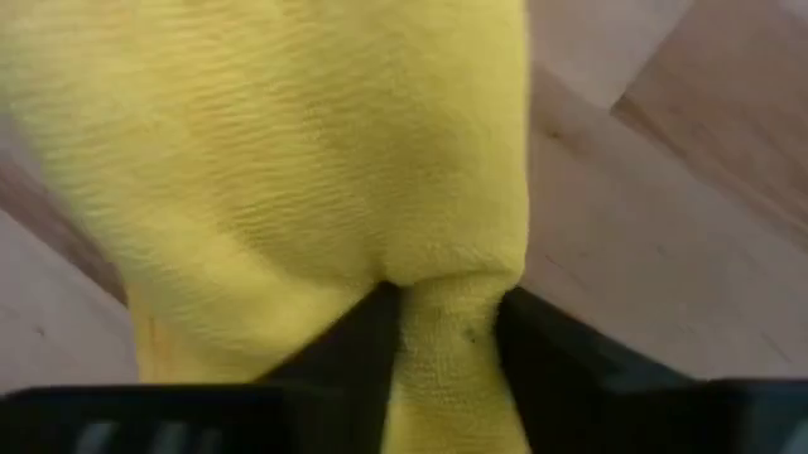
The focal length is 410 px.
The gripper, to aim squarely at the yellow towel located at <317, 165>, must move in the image up.
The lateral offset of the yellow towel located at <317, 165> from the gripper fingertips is 3.3 centimeters to the left.
